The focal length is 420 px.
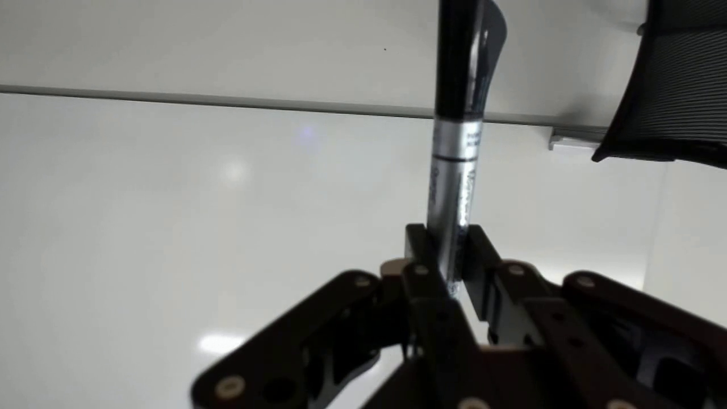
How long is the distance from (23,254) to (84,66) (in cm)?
62.2

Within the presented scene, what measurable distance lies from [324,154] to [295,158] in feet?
0.266

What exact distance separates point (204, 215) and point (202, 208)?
2.1cm

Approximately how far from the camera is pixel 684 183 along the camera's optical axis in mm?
1066

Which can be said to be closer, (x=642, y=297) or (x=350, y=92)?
(x=642, y=297)

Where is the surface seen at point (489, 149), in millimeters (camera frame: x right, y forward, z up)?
(320, 1088, 148)

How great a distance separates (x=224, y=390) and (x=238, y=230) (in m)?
1.166

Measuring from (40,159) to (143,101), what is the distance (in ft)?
1.210

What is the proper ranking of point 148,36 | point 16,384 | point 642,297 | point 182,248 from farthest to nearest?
point 16,384 → point 182,248 → point 148,36 → point 642,297

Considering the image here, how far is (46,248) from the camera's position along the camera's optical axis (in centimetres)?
126.7

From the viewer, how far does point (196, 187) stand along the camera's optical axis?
3.872 ft

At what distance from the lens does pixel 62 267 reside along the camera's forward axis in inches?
50.30

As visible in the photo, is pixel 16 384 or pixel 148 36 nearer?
pixel 148 36

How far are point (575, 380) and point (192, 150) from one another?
1219 millimetres

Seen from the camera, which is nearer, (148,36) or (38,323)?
(148,36)

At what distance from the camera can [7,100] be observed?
1.177 meters

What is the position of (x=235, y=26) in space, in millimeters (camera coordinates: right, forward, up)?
(-336, 1066, 461)

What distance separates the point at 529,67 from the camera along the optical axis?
102.1 cm

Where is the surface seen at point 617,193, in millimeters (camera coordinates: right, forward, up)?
(650, 1085, 34)

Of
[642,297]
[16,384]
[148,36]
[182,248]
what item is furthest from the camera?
[16,384]

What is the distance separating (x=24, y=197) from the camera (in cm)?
123.4

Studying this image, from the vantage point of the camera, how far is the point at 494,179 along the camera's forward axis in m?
1.102

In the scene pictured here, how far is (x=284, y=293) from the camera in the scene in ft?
4.030
